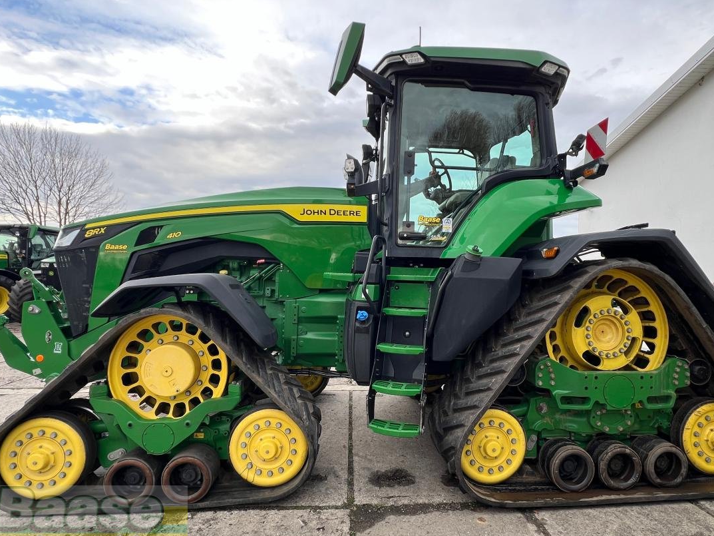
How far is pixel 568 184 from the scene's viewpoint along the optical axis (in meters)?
3.10

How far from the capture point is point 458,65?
117 inches

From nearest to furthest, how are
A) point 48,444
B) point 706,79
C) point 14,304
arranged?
1. point 48,444
2. point 706,79
3. point 14,304

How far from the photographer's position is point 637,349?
2836 mm

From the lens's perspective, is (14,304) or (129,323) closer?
(129,323)

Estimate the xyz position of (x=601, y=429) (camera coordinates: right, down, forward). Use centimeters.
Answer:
(156, 103, 280)

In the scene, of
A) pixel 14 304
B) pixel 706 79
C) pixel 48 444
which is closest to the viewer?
pixel 48 444

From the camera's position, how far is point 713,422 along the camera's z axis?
282 centimetres

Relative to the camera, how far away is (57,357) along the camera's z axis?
135 inches

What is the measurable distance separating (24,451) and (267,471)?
141 cm

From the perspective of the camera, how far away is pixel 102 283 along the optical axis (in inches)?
139

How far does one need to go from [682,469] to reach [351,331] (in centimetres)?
226

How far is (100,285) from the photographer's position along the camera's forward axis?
3526 mm

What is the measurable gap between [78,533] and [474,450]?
224 cm

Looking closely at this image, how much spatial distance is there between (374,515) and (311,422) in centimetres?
64

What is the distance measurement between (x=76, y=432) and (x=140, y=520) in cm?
64

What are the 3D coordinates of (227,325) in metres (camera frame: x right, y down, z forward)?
(-0.82, 0.37, 2.90)

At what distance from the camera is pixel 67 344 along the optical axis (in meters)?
3.46

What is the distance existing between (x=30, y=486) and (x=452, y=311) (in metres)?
2.69

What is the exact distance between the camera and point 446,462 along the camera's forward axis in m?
2.89

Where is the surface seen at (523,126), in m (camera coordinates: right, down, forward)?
(1.19, -1.01, 3.14)

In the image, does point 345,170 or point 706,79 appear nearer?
point 345,170

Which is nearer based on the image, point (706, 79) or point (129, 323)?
point (129, 323)
